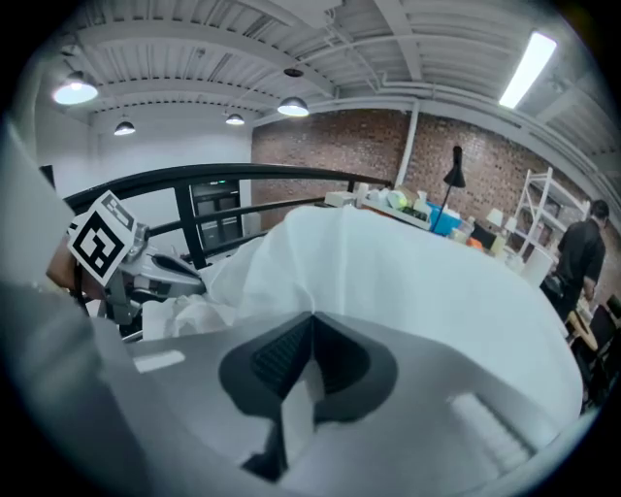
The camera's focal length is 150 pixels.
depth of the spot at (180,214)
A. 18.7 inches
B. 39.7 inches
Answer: A
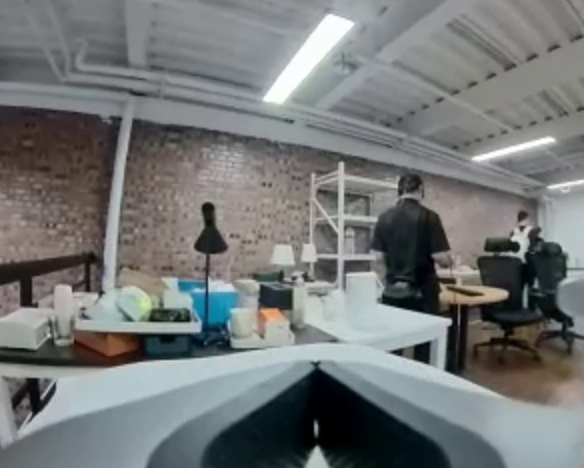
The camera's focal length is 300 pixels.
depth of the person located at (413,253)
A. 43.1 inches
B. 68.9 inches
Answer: B
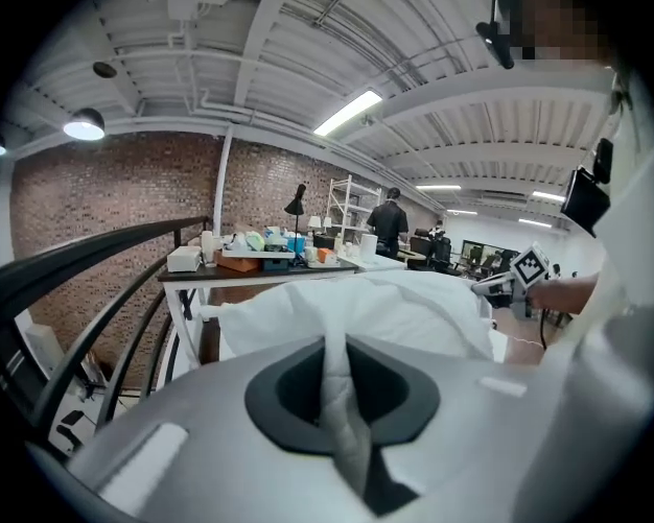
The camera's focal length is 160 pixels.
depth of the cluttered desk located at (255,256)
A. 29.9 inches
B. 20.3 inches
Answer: A
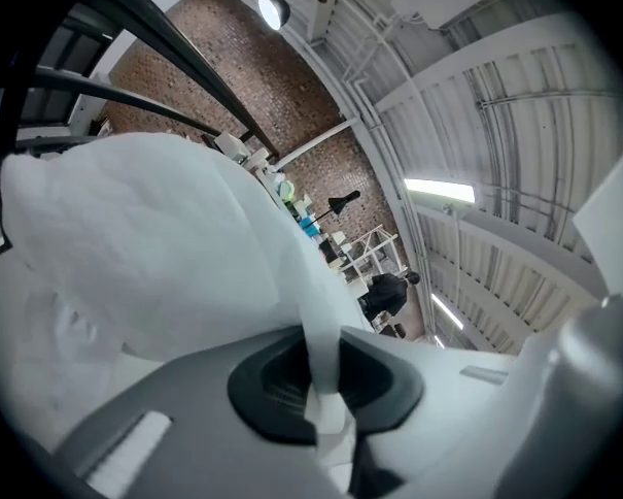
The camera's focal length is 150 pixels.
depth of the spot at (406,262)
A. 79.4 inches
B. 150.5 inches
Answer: B
